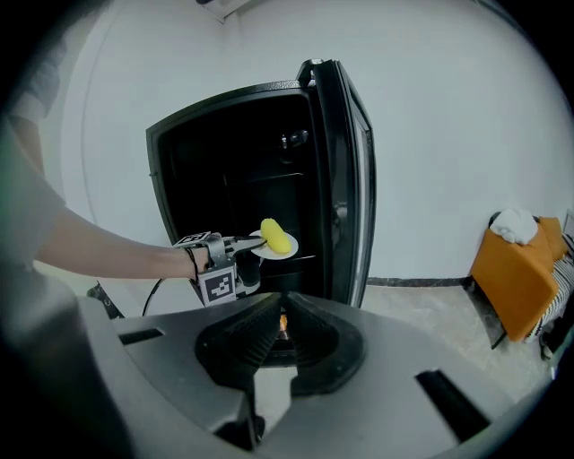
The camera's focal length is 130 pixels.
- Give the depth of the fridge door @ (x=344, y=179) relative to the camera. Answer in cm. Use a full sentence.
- The fridge door @ (x=344, y=179) has a depth from the camera of 19.7 cm.
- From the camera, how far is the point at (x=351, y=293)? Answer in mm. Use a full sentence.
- The distance between the lens and the point at (x=351, y=293) is 275 mm.
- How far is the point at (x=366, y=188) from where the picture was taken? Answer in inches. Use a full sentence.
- In this image, the depth of the point at (x=366, y=188) is roughly 19.2 in.
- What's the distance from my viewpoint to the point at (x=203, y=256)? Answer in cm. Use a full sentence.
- Measured from the camera, the point at (x=203, y=256) is 20.5 cm away.
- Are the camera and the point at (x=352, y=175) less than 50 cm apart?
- Yes
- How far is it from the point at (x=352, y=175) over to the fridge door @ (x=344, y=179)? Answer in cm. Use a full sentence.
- The segment joining the point at (x=352, y=175) and the fridge door @ (x=344, y=179) has a length of 1.4 cm.
